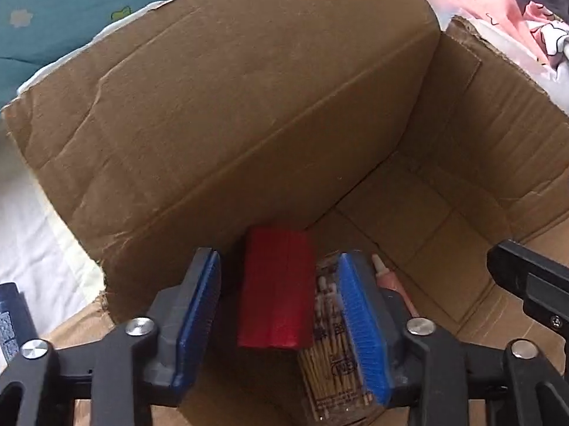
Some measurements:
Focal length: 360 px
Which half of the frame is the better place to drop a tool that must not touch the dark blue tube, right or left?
Right.
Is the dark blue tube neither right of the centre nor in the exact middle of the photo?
Yes.
